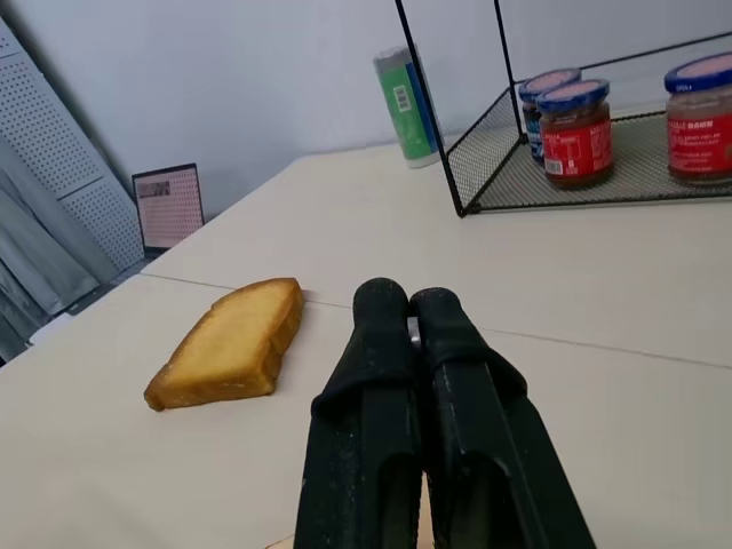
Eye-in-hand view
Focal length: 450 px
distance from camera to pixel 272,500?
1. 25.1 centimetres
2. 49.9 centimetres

1

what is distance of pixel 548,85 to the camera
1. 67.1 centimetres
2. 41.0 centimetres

2

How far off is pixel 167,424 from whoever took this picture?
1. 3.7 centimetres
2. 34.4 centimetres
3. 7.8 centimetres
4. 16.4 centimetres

2

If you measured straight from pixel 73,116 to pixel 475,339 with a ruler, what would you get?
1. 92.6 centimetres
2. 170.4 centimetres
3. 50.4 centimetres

2

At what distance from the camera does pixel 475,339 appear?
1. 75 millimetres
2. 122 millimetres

1

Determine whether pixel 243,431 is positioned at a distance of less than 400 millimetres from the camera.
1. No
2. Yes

2

